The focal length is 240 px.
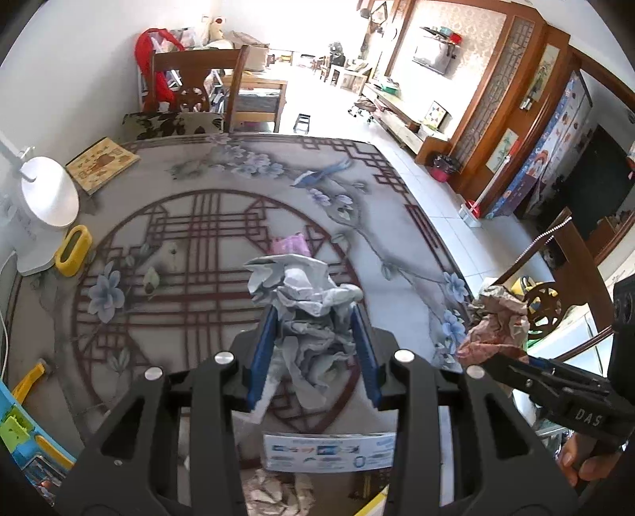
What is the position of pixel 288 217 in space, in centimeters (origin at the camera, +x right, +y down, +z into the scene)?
(-4.7, -5.4, 40.9)

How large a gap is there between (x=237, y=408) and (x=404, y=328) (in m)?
0.31

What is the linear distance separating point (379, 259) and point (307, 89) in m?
4.05

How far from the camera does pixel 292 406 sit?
23.1cm

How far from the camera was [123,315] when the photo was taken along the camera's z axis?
0.778 feet

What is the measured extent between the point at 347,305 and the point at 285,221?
0.29 m

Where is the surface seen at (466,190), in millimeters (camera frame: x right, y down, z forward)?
(1610, -631, 2207)

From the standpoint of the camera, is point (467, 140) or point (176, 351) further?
point (467, 140)

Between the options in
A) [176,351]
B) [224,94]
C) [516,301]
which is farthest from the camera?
[224,94]

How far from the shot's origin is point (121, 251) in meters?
0.29

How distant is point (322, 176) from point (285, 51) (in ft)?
18.22

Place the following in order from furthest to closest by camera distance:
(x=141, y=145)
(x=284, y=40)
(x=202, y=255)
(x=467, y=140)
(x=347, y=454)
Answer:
(x=284, y=40) > (x=467, y=140) > (x=141, y=145) > (x=202, y=255) > (x=347, y=454)

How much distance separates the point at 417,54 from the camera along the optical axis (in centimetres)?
237.9

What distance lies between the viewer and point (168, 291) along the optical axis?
277mm

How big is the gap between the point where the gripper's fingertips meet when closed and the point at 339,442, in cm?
15.3

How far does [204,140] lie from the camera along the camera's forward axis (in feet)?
1.69

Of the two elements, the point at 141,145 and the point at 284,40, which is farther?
the point at 284,40

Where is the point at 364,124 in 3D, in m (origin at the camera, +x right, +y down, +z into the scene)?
(0.638, -1.654, 2.886)

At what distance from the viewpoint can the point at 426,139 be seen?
2.27 meters

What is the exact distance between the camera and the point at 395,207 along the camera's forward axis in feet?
1.64

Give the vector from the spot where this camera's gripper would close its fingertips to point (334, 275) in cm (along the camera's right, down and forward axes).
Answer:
(2.7, 0.4, 22.4)

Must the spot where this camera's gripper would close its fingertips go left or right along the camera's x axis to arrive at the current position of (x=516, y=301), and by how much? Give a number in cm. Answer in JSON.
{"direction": "right", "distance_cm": 14.9}

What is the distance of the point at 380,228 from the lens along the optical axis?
17.48 inches

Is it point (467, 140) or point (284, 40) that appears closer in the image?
point (467, 140)

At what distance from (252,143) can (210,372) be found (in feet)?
1.88

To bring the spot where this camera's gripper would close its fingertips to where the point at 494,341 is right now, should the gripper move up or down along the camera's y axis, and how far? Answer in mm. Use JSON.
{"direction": "down", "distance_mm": 31}

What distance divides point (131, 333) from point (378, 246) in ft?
1.32
